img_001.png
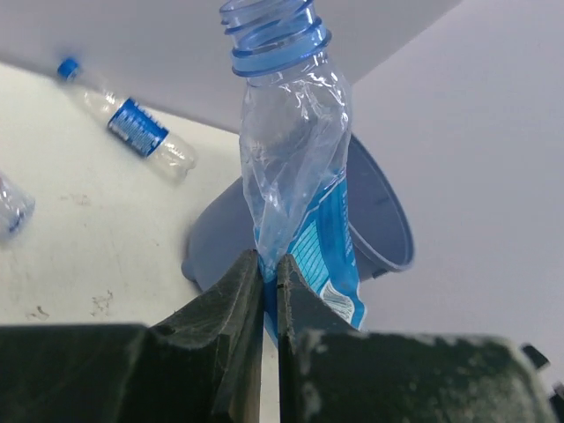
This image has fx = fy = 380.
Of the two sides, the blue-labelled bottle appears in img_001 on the left.
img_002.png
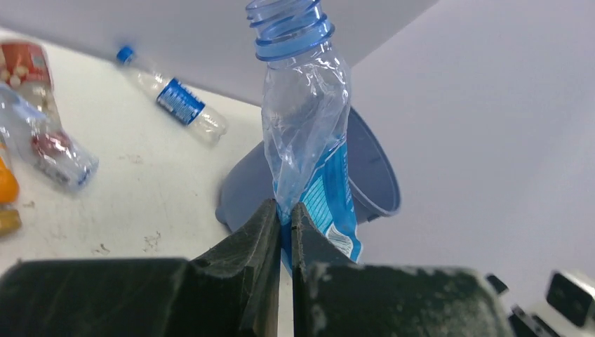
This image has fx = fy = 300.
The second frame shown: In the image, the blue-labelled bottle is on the left.
